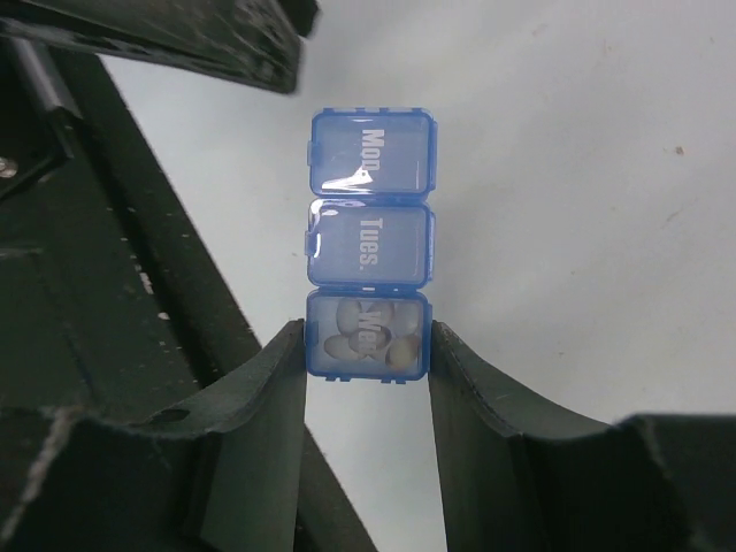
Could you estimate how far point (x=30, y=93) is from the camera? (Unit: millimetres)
310 mm
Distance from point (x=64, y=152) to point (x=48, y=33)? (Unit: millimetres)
228 mm
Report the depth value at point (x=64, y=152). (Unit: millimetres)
298 mm
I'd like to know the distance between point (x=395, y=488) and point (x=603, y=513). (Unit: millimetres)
212 mm
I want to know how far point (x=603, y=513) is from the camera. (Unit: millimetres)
39 mm
